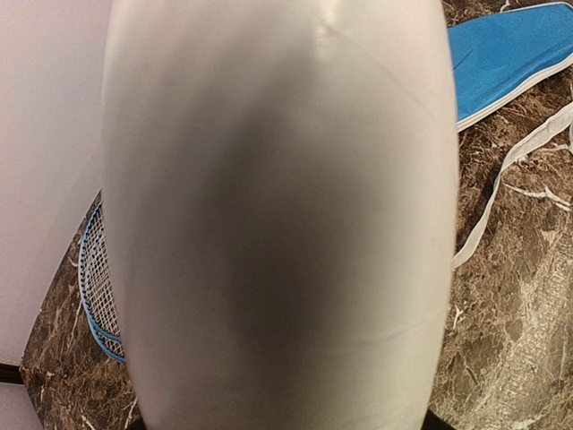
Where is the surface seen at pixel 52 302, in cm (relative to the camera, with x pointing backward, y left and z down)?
(-41.4, 38.8, 14.8)

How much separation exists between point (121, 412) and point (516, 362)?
0.40 meters

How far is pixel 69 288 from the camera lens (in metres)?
0.40

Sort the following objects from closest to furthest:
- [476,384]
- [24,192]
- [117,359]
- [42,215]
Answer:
[476,384] → [117,359] → [24,192] → [42,215]

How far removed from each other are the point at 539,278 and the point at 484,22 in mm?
291

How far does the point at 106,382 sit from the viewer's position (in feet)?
1.00

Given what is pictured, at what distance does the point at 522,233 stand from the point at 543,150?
0.09 metres

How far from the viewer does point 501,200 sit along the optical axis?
218mm

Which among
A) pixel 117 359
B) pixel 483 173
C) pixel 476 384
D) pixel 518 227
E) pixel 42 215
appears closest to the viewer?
pixel 476 384

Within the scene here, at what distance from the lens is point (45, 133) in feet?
1.25

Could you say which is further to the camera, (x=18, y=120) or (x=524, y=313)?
(x=18, y=120)

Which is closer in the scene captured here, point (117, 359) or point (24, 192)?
point (117, 359)

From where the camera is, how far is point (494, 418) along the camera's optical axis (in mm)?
155

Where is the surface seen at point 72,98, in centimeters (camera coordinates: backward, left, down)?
(-39.5, 33.5, -19.0)

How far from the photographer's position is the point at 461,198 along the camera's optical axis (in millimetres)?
235

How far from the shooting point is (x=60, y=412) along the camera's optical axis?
0.32 m

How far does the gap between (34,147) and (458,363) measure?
60.0cm

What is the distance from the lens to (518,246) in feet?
0.65

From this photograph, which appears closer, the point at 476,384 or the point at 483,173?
the point at 476,384

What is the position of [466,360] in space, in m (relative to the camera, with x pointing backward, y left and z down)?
(-0.184, -0.142, 0.109)

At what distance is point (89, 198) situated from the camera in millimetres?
485

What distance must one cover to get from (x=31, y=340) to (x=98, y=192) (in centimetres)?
31.5

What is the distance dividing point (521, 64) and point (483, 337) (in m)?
0.28
